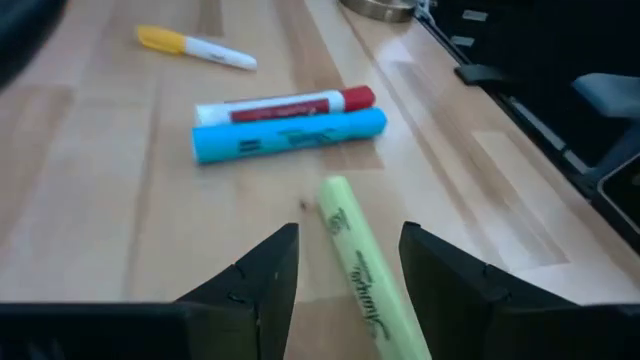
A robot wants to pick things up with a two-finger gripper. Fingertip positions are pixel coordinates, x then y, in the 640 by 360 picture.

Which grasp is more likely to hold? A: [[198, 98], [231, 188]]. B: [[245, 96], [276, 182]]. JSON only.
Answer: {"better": "B", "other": "off_balance"}

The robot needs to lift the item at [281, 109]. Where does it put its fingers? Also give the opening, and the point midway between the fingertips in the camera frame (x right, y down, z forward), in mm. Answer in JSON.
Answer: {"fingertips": [[269, 92], [342, 174]], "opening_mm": 83, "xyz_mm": [-12, -33, 200]}

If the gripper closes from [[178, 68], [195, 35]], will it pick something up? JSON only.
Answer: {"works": true}

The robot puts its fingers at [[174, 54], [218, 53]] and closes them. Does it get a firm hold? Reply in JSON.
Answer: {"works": false, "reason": "too_narrow"}

